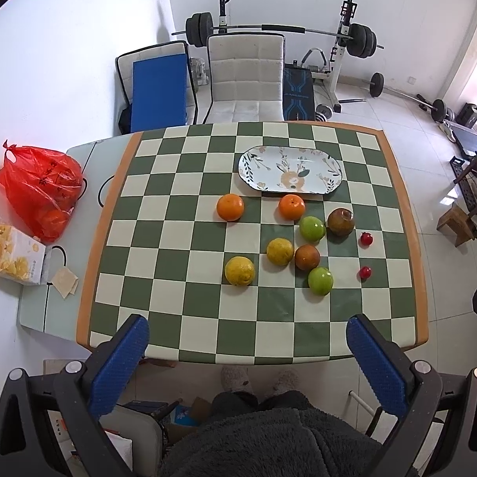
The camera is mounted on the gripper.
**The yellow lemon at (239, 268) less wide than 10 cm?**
Yep.

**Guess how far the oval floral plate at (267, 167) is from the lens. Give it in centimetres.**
I'd say 62.1 cm.

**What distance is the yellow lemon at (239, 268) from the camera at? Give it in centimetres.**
It's about 47.1 cm away.

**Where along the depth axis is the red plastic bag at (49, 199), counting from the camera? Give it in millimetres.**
Close to 495 mm.

